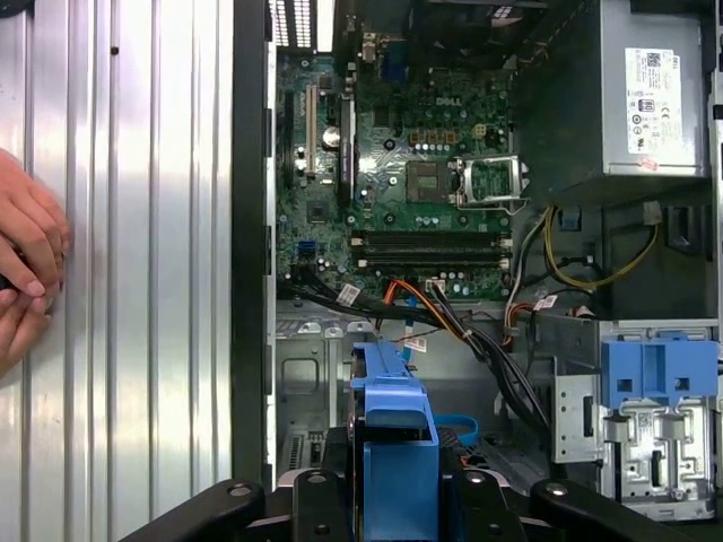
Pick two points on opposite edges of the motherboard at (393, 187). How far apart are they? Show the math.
Actual span ≈ 21.2 cm
Edge pixels: (391, 277), (398, 61)
Span in pixels = √((398 − 391)² + (277 − 61)²) = 216 px
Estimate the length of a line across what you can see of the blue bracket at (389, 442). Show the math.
Actual span ≈ 2.1 cm
Edge pixels: (363, 445), (437, 439)
Span in pixels = √((437 − 363)² + (445 − 439)²) = 74 px
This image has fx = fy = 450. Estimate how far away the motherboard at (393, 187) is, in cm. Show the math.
Depth = focal length × actual span / span in pixels = 450 × 21.2 / 216 = 44.2 cm
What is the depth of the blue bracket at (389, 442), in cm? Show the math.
Depth = focal length × actual span / span in pixels = 450 × 2.1 / 74 = 12.8 cm
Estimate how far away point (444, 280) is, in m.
0.432
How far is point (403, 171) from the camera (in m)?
0.452
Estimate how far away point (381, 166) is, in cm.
45.1
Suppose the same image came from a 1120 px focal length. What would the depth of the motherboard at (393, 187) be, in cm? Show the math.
Depth = focal length × actual span / span in pixels = 1120 × 21.2 / 216 = 109.9 cm
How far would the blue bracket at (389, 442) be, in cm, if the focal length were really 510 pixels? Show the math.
Depth = focal length × actual span / span in pixels = 510 × 2.1 / 74 = 14.5 cm
